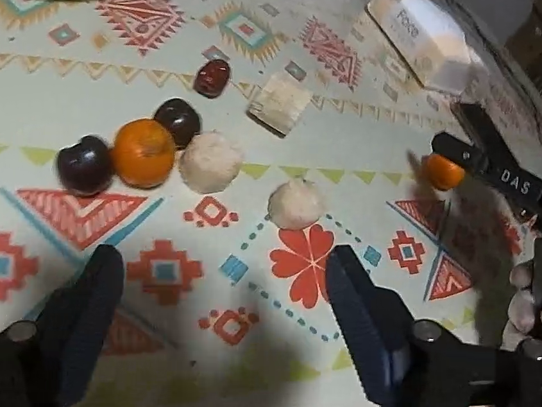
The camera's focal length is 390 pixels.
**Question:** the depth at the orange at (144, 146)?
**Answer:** about 0.184 meters

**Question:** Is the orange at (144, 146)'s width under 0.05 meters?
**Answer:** yes

